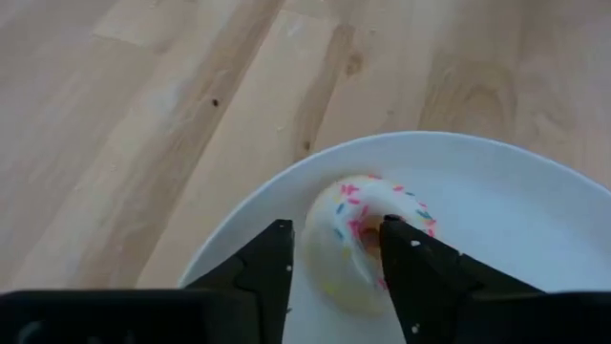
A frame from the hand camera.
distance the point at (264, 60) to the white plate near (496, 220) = 12 cm
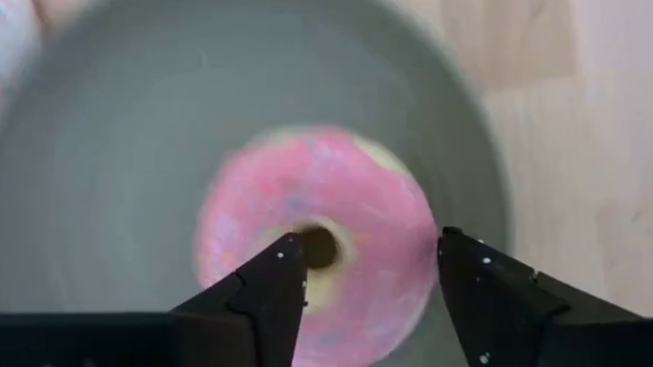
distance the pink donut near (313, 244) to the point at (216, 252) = 3 cm
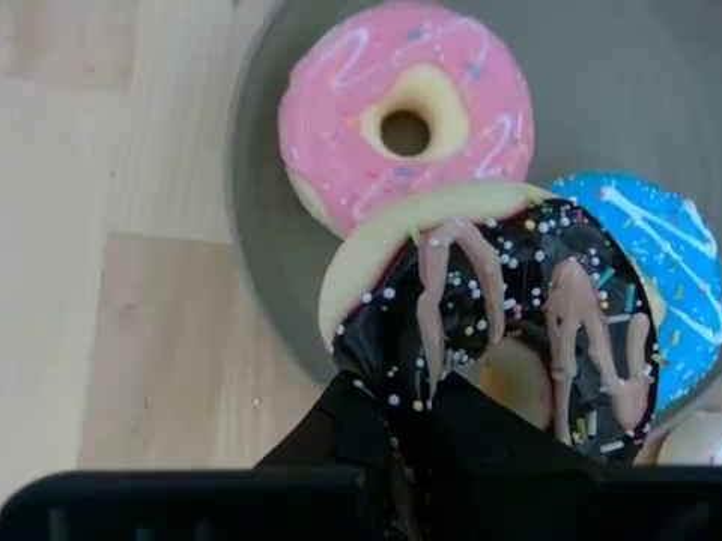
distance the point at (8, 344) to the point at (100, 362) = 3 cm
